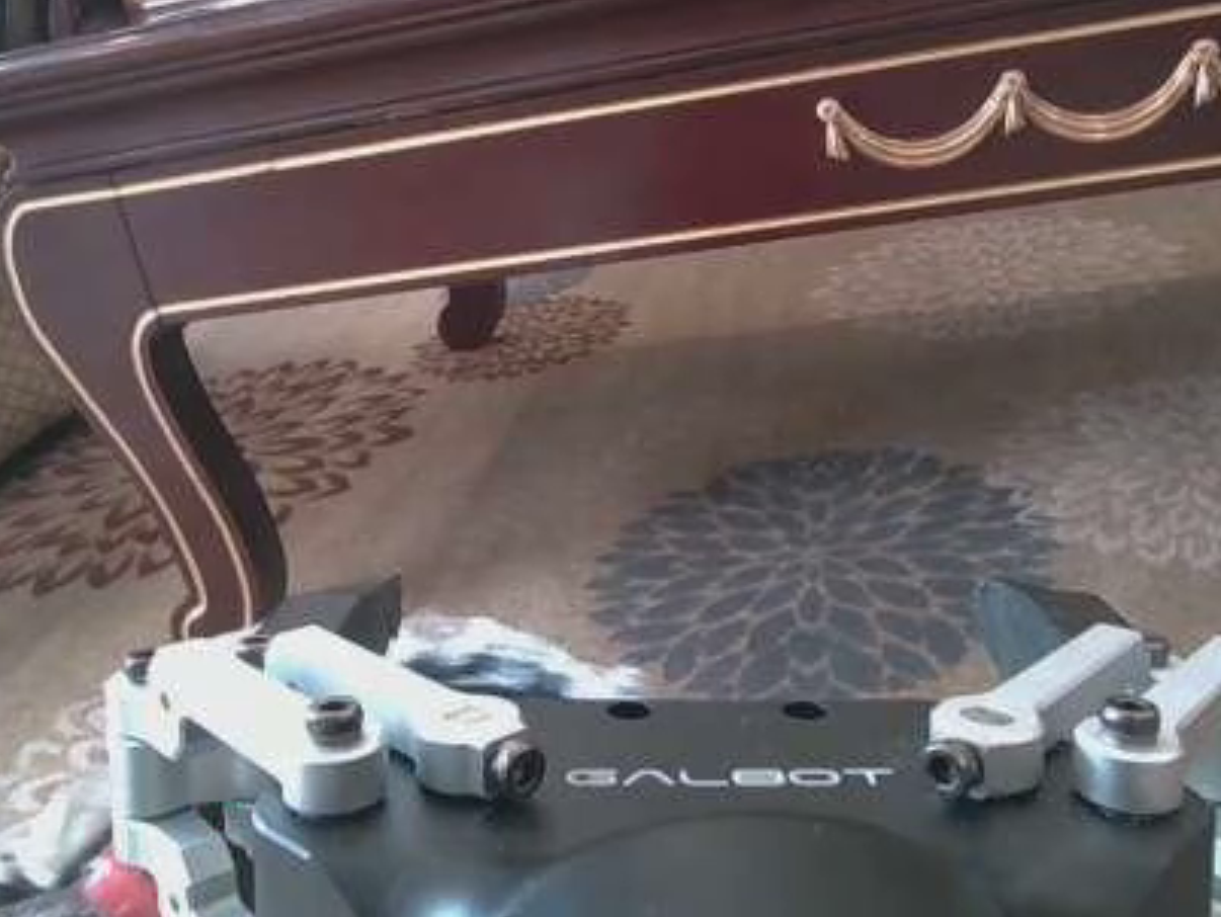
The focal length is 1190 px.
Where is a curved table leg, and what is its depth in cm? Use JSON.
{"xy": [119, 359], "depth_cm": 90.2}
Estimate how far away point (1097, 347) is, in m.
1.25
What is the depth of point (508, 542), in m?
1.11
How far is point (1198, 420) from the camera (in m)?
1.06
